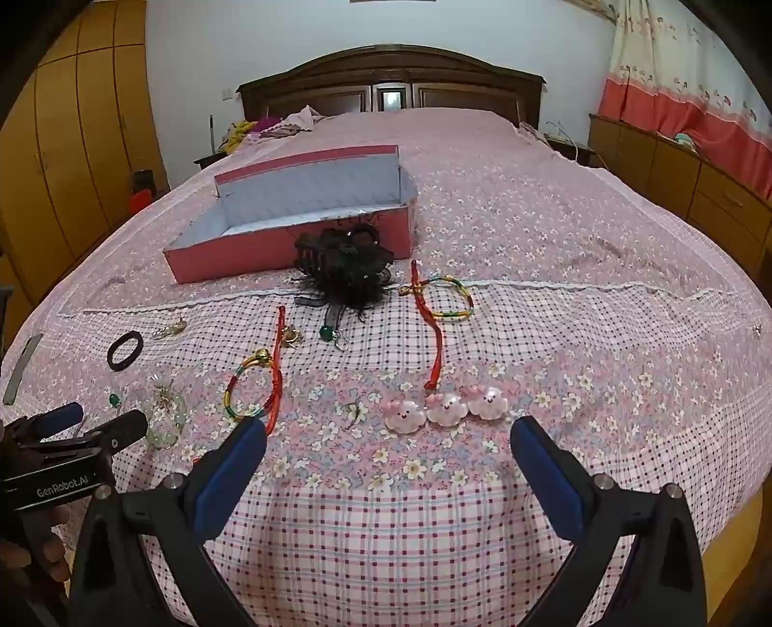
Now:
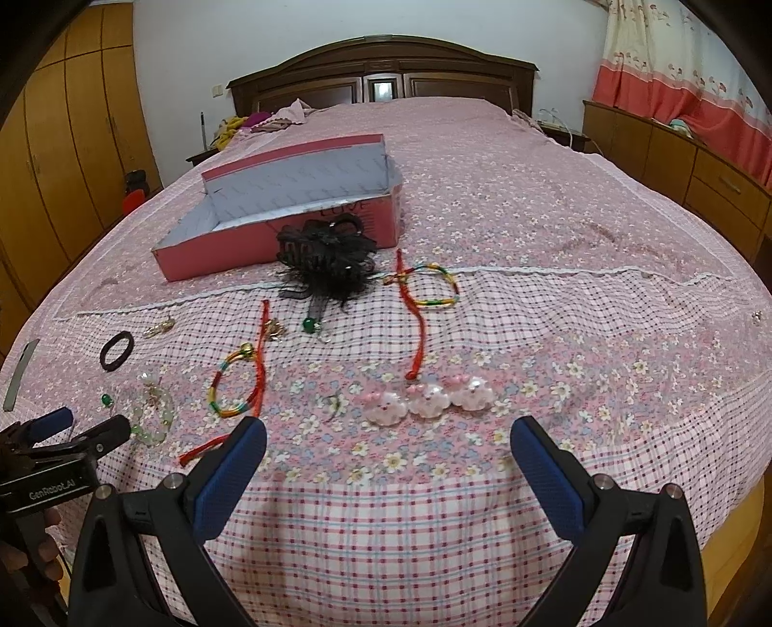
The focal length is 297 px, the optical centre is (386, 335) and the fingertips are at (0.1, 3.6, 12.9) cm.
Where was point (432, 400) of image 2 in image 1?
[451, 409]
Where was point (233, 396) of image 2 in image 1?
[249, 401]
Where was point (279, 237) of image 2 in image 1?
[297, 244]
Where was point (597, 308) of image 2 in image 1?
[604, 322]
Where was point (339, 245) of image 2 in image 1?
[357, 255]
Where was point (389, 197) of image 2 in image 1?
[406, 209]
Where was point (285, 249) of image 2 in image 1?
[303, 256]
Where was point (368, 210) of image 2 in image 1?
[384, 221]
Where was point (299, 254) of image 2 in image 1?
[316, 263]
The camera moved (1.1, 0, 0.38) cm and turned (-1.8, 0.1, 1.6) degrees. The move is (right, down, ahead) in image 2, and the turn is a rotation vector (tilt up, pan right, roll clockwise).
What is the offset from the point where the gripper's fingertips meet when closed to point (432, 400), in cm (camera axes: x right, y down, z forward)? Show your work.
Same point in image 1: (451, 409)
Lens distortion: small
Without the rotation = (451, 409) rotated by (1.8, -0.1, -1.6) degrees = (452, 397)
Shift in x = 452 − 432 = 20 px
Pixels from centre = 452 − 386 = 66 px
Depth = (focal length × move right − pixels from centre × move ahead) / shift = (297 × 1.1 − 66 × 0.38) / 20 = (326.7 − 25.08) / 20 = 301.62 / 20 = 15.1 cm
Right of the camera = (x − centre x) × depth / focal length = (432 − 386) × 15.1 / 297 = 2.3 cm
Down from the camera = (y − centre y) × depth / focal length = (400 − 335) × 15.1 / 297 = 3.3 cm
From the fingertips = (right, down, depth) − fingertips = (2.3, 3.3, 15.1) − (0.1, 3.6, 12.9) = (2.2, -0.3, 2.2) cm
Between the fingers? no
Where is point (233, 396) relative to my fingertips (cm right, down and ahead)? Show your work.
Same point in image 1: (249, 401)
Lens distortion: too large to triangulate
Depth by eye ≈ 16.6 cm
Right of the camera ≈ -9.6 cm
Down from the camera ≈ 3.8 cm
From the fingertips = (right, down, depth) − fingertips = (-9.6, 3.8, 16.6) − (0.1, 3.6, 12.9) = (-9.7, 0.2, 3.7) cm
Between the fingers? no
